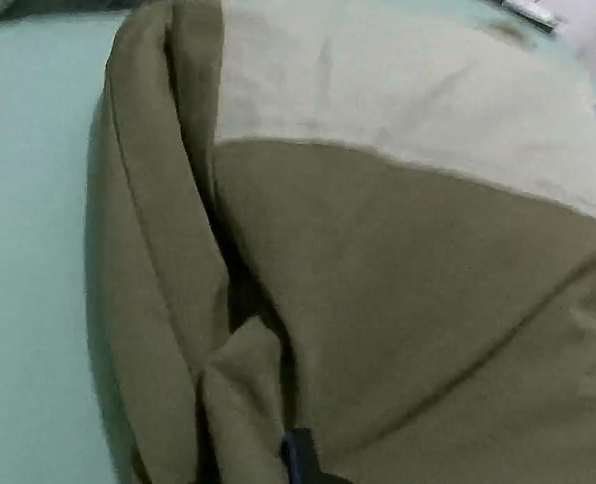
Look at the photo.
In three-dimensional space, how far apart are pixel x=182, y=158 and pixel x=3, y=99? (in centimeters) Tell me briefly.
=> The straight-line distance between pixel x=182, y=158 and pixel x=3, y=99 is 20.4 cm.
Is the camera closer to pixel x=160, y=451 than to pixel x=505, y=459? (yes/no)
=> Yes.
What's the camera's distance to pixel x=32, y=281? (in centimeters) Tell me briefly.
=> Pixel x=32, y=281 lies at roughly 16.9 cm from the camera.
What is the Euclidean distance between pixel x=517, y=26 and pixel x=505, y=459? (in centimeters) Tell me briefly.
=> The 3D distance between pixel x=517, y=26 and pixel x=505, y=459 comes to 121.5 cm.
